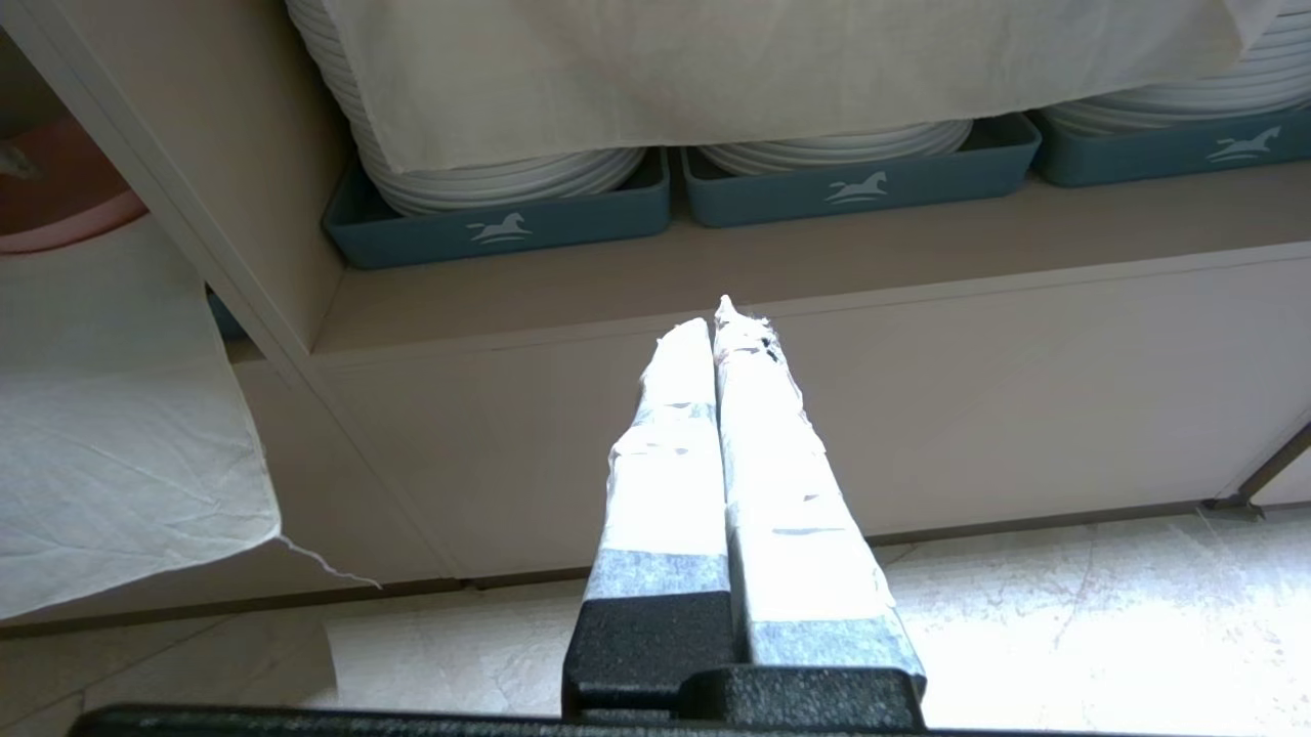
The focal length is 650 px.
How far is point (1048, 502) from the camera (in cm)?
69.1
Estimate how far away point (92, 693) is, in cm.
72.2
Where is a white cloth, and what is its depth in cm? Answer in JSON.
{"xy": [134, 477], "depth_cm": 46.1}
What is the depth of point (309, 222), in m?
0.473
